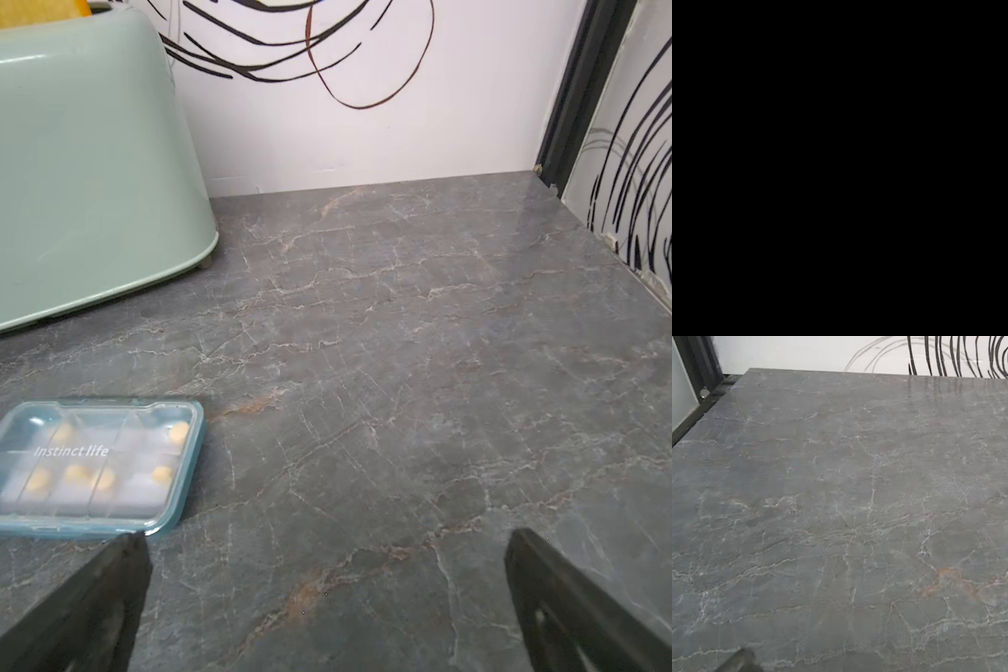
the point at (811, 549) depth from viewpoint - 27.6 centimetres
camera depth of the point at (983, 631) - 21.2 centimetres
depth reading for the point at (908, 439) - 34.7 centimetres
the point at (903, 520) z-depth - 28.0 centimetres
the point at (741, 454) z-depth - 36.7 centimetres
